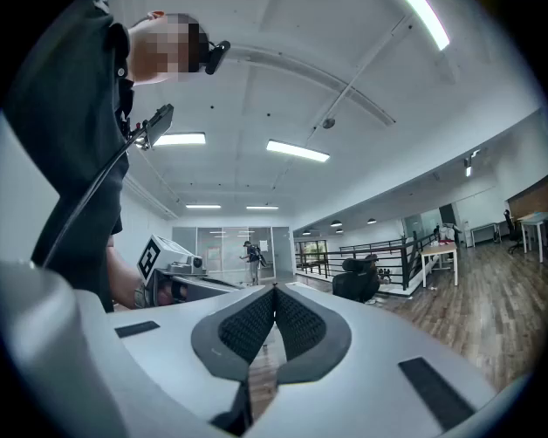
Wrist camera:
Input: I'm checking: the surface at <350, 121> further than 5 m from the camera? True or false?
Output: False.
Input: How far does the camera sit from the surface at <314, 171>? I need it in m.
Output: Approx. 3.80 m.
Input: Tell me the distance between the surface at <201, 178> and the surface at <350, 121>. I need it in m.
Output: Approx. 4.25 m.
Input: Straight-line distance, the surface at <164, 153> to the surface at <314, 171>? I need it in m.
Output: Approx. 4.18 m.
Input: What is the depth value of the surface at <342, 283>? I need it in m.
Output: Approx. 1.06 m.
Input: Of the two, the surface at <201, 178> and the surface at <380, 190>, which is closest to the camera?
Output: The surface at <380, 190>.
Input: Let me know whether the surface at <164, 153> is farther from the camera than 5.4 m. True or false?
Output: False.
Input: Depth estimate for the surface at <193, 146>, please. I need it in m.
Output: Approx. 2.60 m.
